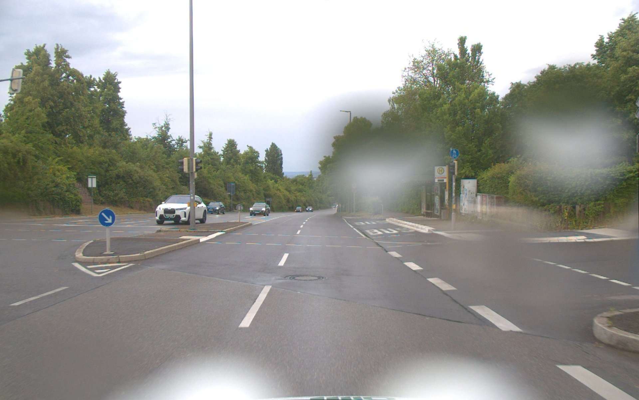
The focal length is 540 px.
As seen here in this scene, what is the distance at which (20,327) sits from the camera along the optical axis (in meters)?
6.31

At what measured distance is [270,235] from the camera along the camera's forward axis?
76.9ft

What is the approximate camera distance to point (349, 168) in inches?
2271

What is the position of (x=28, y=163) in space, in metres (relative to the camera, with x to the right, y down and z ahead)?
(-19.01, -2.02, 34.44)

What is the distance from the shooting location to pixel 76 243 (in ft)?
57.3

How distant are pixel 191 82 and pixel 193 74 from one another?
0.38 meters

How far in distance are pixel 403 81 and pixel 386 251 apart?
88.4 ft

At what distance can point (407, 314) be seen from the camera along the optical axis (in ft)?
24.5

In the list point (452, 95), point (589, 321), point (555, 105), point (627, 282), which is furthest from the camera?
point (452, 95)

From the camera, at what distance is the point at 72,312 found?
7.18m

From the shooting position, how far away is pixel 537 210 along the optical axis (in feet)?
68.4

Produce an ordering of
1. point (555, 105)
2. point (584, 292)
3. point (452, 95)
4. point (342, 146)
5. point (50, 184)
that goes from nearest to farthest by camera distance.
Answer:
point (584, 292) → point (555, 105) → point (452, 95) → point (50, 184) → point (342, 146)

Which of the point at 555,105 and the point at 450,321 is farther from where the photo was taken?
the point at 555,105

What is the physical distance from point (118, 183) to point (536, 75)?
121ft

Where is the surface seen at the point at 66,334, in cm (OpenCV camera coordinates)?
(-293, 148, 609)

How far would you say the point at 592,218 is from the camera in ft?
63.7

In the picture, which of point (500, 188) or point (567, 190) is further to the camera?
point (500, 188)

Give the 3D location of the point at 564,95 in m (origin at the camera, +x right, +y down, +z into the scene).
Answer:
(13.03, -5.26, 29.17)

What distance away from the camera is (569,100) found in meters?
28.8

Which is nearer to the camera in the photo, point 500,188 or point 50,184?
point 500,188

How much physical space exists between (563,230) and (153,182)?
4268 centimetres

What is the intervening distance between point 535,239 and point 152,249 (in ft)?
38.9

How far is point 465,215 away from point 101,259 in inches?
909
